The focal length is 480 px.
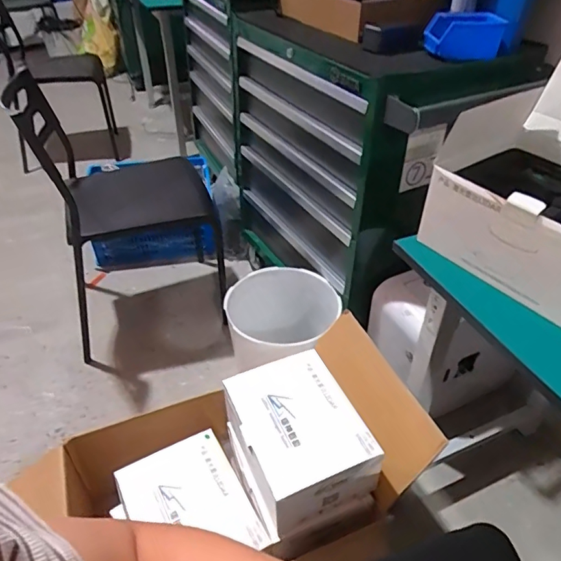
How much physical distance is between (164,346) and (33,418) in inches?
16.41

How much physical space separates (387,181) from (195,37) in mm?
1030

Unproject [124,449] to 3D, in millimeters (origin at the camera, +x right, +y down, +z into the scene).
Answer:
(-345, 374, 1059)

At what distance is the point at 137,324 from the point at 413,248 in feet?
3.724

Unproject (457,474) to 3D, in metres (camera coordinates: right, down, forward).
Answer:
(0.436, 0.480, 1.187)

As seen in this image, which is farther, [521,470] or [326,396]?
[521,470]

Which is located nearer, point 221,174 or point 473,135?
point 473,135

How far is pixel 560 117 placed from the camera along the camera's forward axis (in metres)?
0.661

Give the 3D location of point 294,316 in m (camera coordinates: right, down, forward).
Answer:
(0.040, 0.103, 1.371)

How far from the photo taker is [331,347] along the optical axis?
105.6 centimetres

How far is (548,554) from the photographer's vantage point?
3.510 feet

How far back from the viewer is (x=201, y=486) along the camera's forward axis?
940 millimetres

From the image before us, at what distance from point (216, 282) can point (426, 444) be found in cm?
106.5

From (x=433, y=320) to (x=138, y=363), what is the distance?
100.2 centimetres

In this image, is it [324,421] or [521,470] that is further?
[521,470]

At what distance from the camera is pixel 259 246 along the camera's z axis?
175.5 centimetres

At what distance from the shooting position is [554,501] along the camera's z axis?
1164mm

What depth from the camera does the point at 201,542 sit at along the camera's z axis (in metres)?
0.357

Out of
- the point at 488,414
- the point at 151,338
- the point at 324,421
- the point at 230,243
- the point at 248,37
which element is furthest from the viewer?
the point at 230,243

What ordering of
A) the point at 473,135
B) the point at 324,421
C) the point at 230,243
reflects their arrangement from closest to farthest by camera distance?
1. the point at 473,135
2. the point at 324,421
3. the point at 230,243

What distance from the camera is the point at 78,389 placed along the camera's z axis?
1440 mm

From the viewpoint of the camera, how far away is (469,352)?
3.837ft

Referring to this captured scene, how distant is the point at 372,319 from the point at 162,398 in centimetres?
65.9
